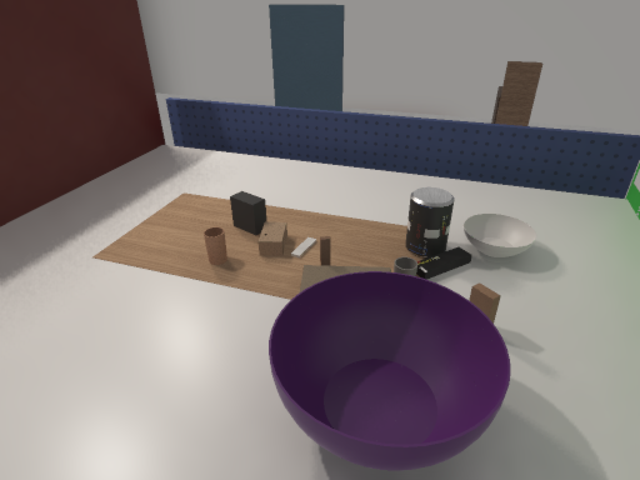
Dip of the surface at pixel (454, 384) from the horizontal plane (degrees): 45 degrees
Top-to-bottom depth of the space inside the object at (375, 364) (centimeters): 10 cm
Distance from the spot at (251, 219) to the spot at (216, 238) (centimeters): 12 cm
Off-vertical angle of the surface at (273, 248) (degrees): 3 degrees
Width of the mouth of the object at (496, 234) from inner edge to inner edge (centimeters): 12 cm
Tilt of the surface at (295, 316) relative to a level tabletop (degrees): 80 degrees
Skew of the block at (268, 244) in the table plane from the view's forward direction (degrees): 4 degrees
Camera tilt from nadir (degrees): 59 degrees
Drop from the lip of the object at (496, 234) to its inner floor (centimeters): 4 cm
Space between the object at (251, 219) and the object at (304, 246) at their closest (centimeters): 9 cm
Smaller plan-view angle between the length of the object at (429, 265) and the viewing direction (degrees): 61 degrees
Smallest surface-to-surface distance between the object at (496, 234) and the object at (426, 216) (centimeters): 3 cm
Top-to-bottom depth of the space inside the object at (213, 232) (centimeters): 5 cm
